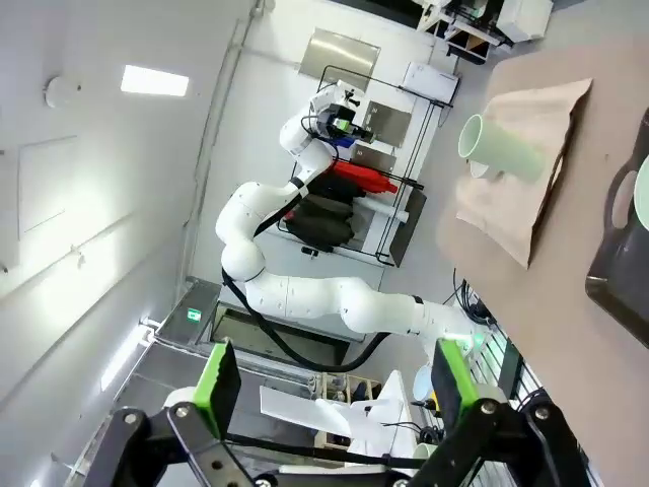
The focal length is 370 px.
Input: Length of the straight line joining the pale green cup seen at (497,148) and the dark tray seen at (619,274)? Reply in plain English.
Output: The distance of the pale green cup seen at (497,148) from the dark tray seen at (619,274) is about 0.31 m.
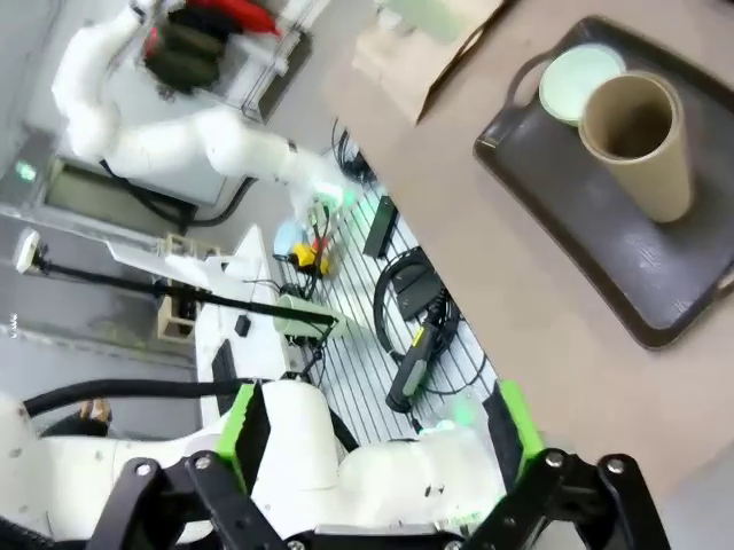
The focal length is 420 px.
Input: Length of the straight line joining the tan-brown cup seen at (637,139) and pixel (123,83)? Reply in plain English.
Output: The distance of the tan-brown cup seen at (637,139) from pixel (123,83) is about 4.44 m.
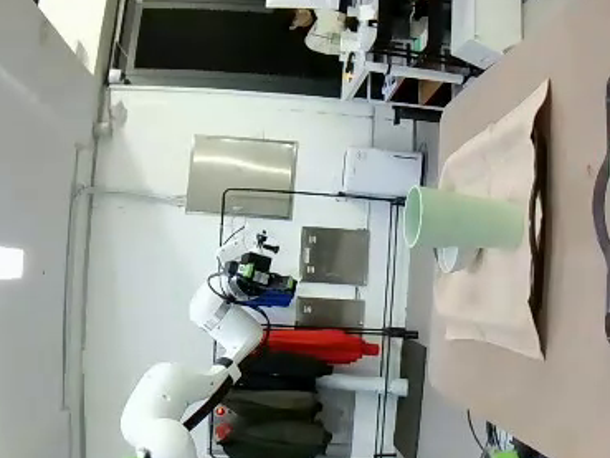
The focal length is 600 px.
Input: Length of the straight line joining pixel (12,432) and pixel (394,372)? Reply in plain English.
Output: The distance of pixel (12,432) from pixel (394,372) is about 2.74 m.
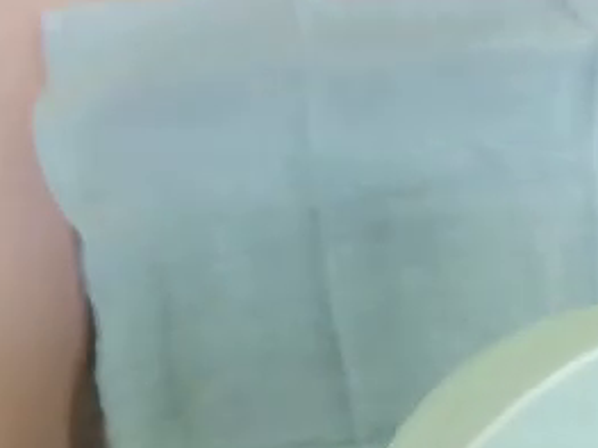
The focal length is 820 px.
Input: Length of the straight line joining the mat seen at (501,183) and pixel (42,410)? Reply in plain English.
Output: The distance of the mat seen at (501,183) from pixel (42,410) is about 0.20 m.
